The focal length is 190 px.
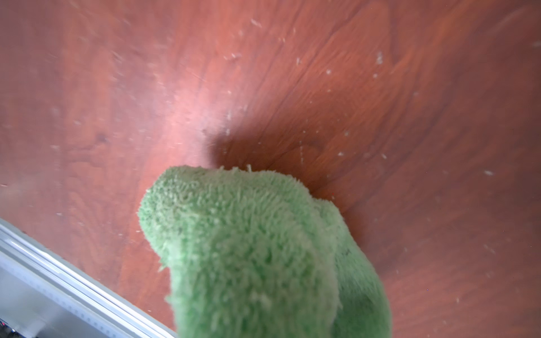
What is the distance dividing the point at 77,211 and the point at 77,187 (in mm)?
33

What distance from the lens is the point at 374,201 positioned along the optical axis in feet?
0.31

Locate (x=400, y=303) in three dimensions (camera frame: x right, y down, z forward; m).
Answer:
(0.090, 0.082, 0.121)

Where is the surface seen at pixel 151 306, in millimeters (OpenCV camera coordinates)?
(-130, 157, 227)

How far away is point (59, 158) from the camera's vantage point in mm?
146

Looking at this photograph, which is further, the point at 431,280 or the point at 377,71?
the point at 431,280

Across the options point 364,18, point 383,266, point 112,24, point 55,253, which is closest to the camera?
point 364,18

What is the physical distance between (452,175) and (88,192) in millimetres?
238

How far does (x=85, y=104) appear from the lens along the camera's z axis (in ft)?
0.38

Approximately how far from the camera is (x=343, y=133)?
0.278 feet

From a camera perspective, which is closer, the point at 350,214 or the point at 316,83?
the point at 316,83

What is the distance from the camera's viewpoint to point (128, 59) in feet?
0.32

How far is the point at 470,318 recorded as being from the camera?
0.11 m

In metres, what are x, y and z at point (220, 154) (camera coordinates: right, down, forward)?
(-0.022, -0.006, 0.106)

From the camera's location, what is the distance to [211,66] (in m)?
0.09

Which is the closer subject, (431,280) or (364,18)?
(364,18)

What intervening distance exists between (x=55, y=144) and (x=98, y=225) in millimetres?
75

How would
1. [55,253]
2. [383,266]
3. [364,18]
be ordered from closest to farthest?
[364,18] < [383,266] < [55,253]

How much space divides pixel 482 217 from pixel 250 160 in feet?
0.36

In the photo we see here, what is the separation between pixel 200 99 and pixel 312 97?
0.177ft

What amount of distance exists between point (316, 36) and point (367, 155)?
52mm

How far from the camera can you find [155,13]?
0.273 ft

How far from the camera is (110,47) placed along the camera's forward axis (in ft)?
0.31
